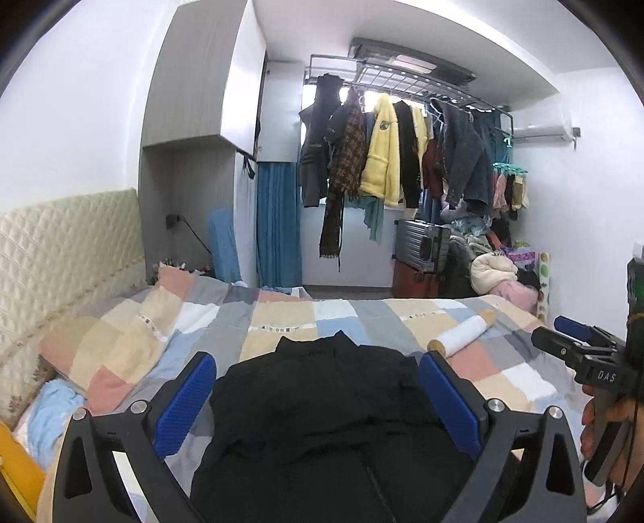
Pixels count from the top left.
If you measured from the camera, would the surface at <182, 95> or the surface at <407, 363> be closer?

surface at <407, 363>

I'd like to know which is nearer the camera: the surface at <445, 185> or the surface at <490, 301>.

surface at <490, 301>

Give me the range from the camera to the surface at <307, 223>. In m, please. Just the number.

2.33

depth from camera for the surface at <336, 130>
In m, please. Just the number.

1.23

Let me know the depth of the surface at <335, 143>. In m, please. Just the number.

1.37

Estimate how far the surface at <336, 130> lies from the surface at <445, 185> in the physical scene. In m, please. Just the number.

0.95

Compute the norm of the vector from the surface at <407, 363> to the surface at <335, 143>. In m, please. Just the number.

1.34

